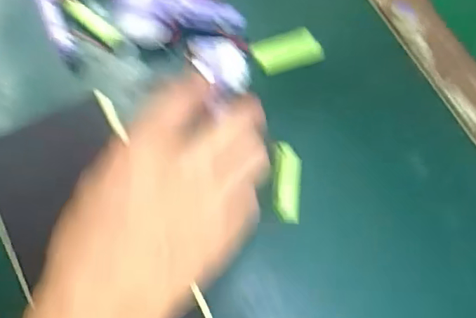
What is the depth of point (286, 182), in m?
0.36
